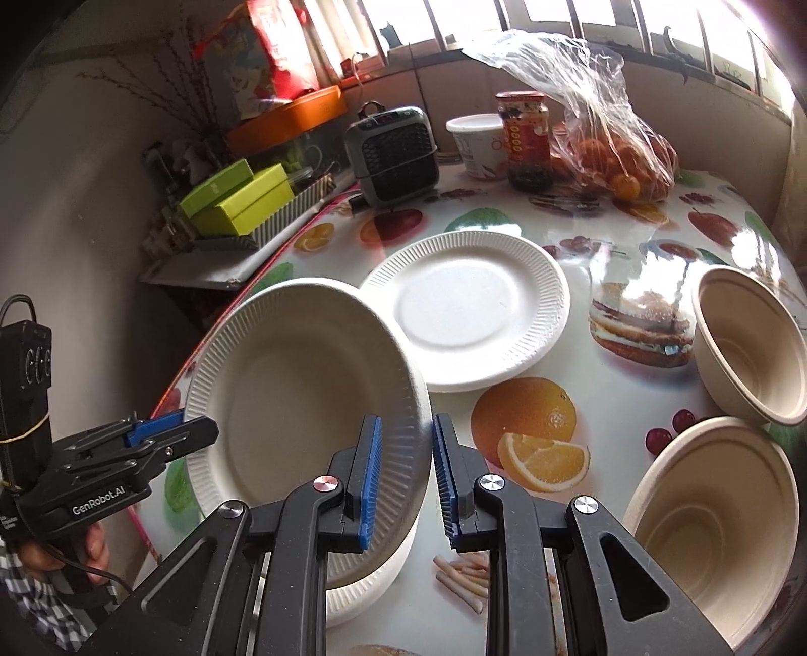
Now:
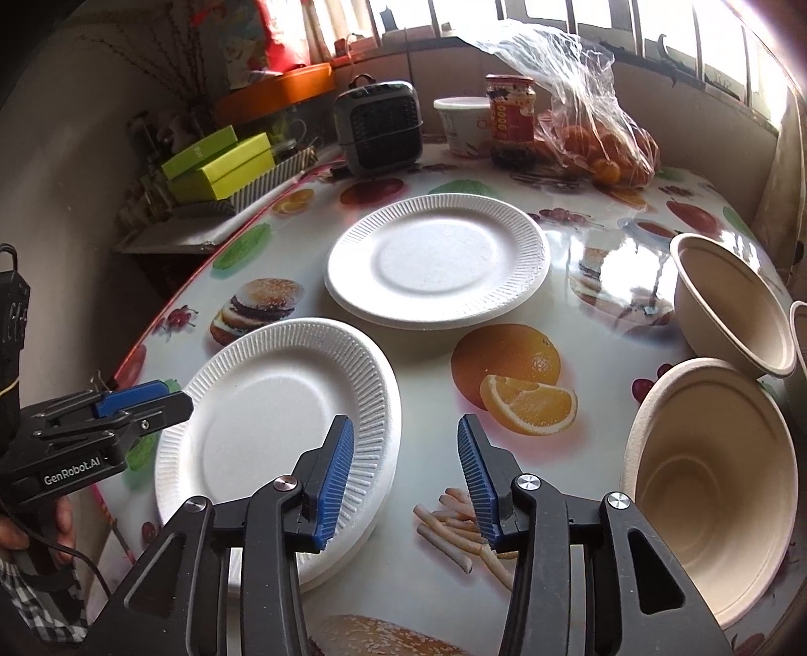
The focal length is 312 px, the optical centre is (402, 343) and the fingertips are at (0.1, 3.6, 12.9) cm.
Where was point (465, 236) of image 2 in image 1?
[484, 280]
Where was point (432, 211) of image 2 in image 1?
[451, 251]
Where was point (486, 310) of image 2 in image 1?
[506, 369]
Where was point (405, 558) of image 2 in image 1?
[425, 599]
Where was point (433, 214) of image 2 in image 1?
[452, 254]
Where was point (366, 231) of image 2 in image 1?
[387, 275]
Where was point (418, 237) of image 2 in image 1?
[439, 283]
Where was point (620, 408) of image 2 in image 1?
[632, 462]
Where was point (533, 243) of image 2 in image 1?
[552, 287]
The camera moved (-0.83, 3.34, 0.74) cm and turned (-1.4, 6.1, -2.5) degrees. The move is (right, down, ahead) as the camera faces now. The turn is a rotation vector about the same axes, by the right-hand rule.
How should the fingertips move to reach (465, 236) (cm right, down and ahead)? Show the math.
Same point in image 1: (484, 280)
Lens distortion: too large to triangulate
Estimated depth ~ 24.9 cm
Right of the camera ~ 5.3 cm
Down from the camera ~ -9.0 cm
Offset = (right, down, depth) - fingertips = (5.3, -9.0, 24.9) - (0.1, 3.6, 12.9) = (5.2, -12.6, 12.0) cm
If I closed now, would that point be between the fingertips? no
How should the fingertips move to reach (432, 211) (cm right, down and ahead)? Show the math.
Same point in image 1: (451, 251)
Lens distortion: too large to triangulate
Estimated depth ~ 27.7 cm
Right of the camera ~ 2.8 cm
Down from the camera ~ -12.6 cm
Offset = (right, down, depth) - fingertips = (2.8, -12.6, 27.7) - (0.1, 3.6, 12.9) = (2.7, -16.2, 14.8) cm
If I closed now, would that point be between the fingertips? no
